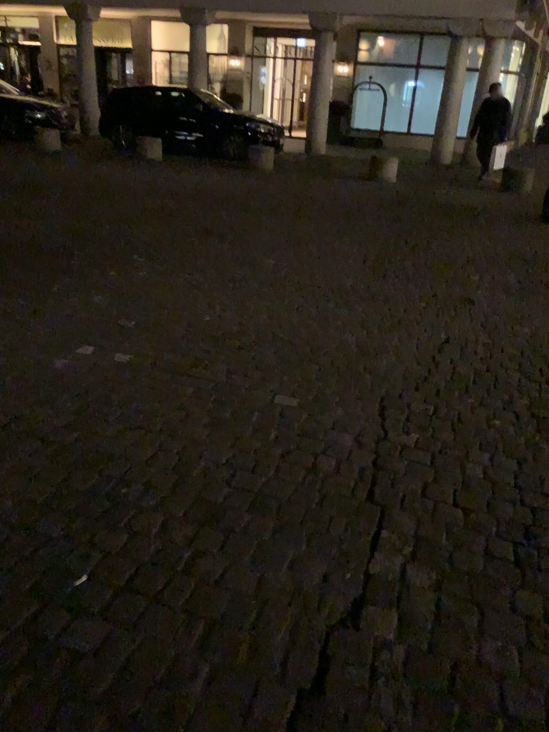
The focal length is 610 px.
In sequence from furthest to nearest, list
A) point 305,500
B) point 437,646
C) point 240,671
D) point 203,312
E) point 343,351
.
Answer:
point 203,312 → point 343,351 → point 305,500 → point 437,646 → point 240,671

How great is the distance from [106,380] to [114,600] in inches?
51.4

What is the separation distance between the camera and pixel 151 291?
3.93 m

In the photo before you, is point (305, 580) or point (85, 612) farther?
point (305, 580)

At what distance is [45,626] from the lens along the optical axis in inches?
57.6

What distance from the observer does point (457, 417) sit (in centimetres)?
263

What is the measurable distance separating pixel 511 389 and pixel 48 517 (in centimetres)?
217

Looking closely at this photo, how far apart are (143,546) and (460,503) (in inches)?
41.5

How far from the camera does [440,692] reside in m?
1.38

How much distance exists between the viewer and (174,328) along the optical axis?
3.36 meters

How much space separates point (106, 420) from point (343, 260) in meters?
3.06

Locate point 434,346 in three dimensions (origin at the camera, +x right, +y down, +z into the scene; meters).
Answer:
(0.91, -0.07, 3.41)

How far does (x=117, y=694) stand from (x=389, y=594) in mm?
733

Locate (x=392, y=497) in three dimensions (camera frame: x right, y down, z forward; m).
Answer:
(0.40, 0.47, 2.06)

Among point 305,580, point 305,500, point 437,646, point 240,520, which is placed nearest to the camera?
point 437,646

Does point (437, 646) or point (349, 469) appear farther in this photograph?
point (349, 469)

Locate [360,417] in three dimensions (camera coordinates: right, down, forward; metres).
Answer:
(0.37, 0.25, 2.56)

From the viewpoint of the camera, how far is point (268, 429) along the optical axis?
242 cm

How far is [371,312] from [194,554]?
8.12ft

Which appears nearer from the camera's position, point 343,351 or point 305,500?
point 305,500

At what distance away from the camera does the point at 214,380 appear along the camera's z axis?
9.16ft

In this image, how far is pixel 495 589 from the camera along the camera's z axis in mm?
1693

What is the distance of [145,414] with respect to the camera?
2443 millimetres
